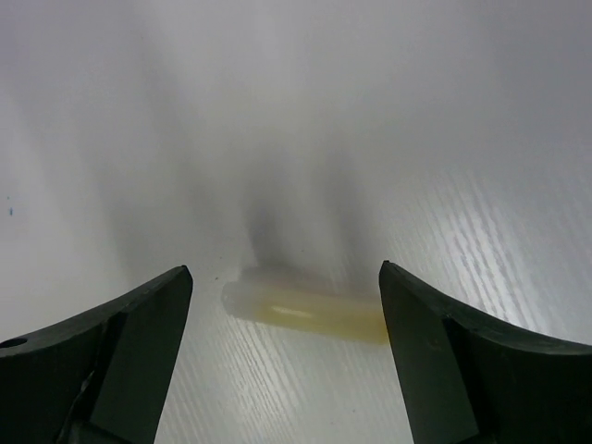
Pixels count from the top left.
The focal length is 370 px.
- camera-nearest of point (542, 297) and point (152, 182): Point (542, 297)
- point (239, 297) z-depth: 19 cm
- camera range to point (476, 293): 17 cm
